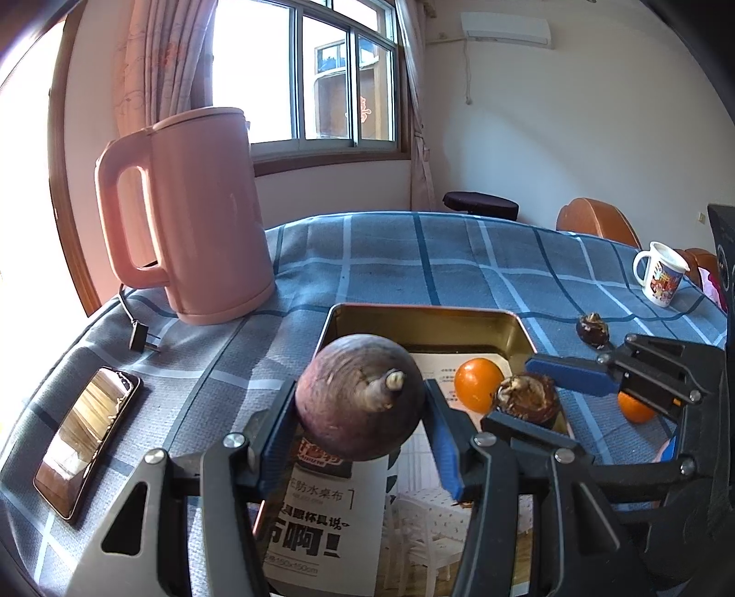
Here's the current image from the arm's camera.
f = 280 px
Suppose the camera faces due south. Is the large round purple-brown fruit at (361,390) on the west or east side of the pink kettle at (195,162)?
West.

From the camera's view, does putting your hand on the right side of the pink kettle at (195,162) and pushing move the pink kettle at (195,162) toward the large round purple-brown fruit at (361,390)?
No.

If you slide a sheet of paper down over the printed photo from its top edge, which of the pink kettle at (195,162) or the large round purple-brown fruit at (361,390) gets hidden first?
The pink kettle.

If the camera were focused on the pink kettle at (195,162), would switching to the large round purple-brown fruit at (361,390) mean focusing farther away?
No.

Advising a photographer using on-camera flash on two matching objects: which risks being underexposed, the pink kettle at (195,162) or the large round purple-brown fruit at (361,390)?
The pink kettle.

